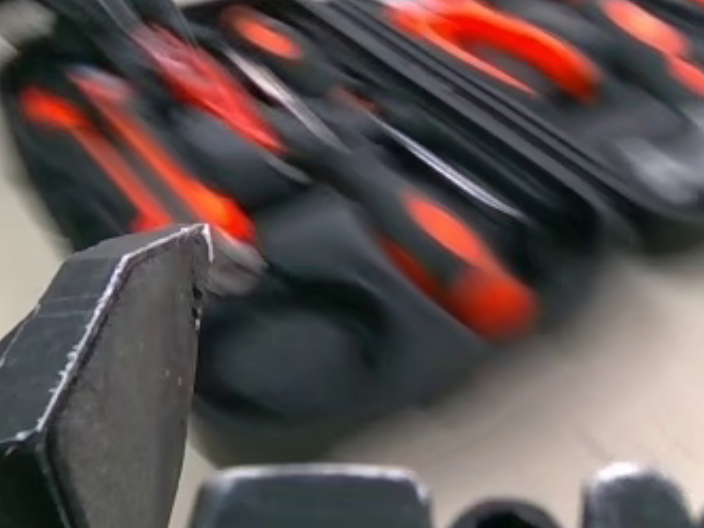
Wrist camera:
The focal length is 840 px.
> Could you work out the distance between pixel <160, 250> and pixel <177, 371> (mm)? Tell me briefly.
distance from pixel <160, 250> to pixel <177, 371> is roughly 13 mm
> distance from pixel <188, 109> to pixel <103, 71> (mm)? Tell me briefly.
As the crow flies, pixel <188, 109> to pixel <103, 71> is 47 mm.
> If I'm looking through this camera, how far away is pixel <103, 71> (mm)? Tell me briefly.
From the viewpoint of this photo, pixel <103, 71> is 345 mm away.
